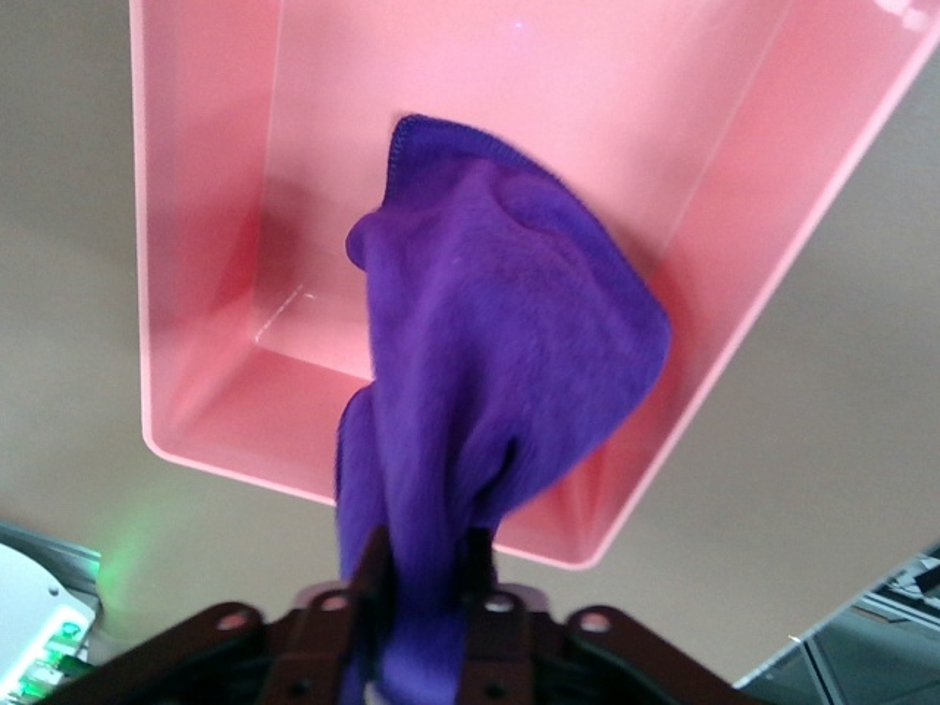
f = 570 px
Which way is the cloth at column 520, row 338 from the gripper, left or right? Right
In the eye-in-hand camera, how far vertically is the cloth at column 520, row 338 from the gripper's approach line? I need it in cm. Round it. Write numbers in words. Six centimetres up
